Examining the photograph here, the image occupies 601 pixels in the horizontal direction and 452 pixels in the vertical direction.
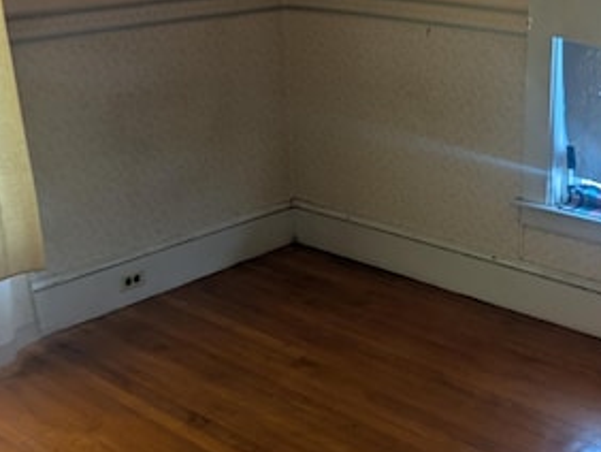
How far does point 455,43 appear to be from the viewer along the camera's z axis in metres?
3.65

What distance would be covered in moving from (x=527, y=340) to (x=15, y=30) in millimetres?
2215

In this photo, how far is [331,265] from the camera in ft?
14.2

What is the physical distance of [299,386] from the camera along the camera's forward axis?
3276mm

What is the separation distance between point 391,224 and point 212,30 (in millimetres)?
1172

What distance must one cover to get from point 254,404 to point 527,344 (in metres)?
1.07

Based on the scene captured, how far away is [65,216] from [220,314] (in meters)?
0.74

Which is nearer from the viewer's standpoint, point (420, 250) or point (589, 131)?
point (589, 131)

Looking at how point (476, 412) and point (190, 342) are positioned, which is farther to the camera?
point (190, 342)

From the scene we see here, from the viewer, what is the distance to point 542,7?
3.28 meters

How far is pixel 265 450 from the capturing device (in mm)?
2921

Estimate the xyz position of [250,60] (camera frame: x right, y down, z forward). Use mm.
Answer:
(-224, -757, 4185)

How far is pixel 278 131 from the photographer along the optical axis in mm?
4408

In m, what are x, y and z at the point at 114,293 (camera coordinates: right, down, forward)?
(-0.76, 0.27, 3.90)

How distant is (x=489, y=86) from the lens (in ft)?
11.8

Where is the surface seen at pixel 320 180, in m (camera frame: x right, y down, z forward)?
(0.10, -0.22, 4.41)

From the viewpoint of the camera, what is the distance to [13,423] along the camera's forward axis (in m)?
3.16

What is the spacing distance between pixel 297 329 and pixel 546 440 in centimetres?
117

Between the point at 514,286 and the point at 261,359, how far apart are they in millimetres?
1081

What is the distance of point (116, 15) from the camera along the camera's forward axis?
3.63 metres
